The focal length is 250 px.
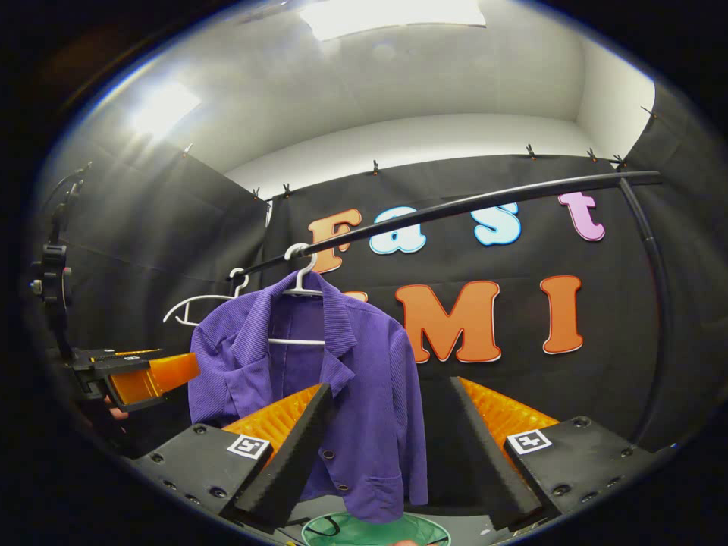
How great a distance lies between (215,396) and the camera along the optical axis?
29.1 centimetres

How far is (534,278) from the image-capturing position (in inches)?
28.28

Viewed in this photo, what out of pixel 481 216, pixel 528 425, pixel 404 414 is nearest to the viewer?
pixel 528 425

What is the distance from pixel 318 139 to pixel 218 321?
212.9 centimetres

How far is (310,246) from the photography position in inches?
17.23

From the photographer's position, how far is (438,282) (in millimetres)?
855

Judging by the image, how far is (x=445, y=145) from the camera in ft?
4.49

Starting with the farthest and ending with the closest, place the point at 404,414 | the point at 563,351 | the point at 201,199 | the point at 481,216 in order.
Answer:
the point at 201,199 > the point at 481,216 > the point at 563,351 > the point at 404,414

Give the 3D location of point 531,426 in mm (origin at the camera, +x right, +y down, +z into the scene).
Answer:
(71, 77, 67)

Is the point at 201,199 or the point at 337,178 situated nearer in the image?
the point at 201,199

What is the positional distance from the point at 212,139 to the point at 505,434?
2872 millimetres

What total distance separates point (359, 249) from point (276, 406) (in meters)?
0.95

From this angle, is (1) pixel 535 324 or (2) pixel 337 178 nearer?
(1) pixel 535 324

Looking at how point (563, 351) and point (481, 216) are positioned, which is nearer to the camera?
point (563, 351)

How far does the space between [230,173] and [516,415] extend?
3140 millimetres

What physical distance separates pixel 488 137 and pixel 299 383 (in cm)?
183.6

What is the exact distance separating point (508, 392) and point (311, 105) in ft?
8.19

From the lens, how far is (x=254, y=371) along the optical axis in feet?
1.08

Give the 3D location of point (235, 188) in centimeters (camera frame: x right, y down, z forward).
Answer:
(-75.9, -55.7, 120.0)

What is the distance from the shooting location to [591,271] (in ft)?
2.03

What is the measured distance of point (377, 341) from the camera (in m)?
0.40

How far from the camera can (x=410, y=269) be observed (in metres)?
0.92

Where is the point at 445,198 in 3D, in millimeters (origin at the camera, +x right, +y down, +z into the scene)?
(347, -371, 967)
